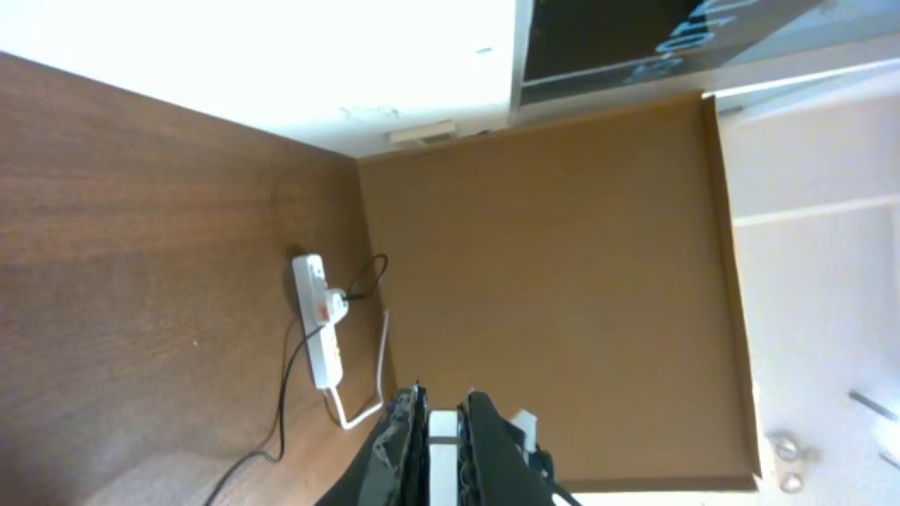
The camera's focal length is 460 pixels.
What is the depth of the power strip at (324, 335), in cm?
71.4
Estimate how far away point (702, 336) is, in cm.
98.4
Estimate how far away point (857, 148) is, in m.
2.145
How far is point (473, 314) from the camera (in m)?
1.068
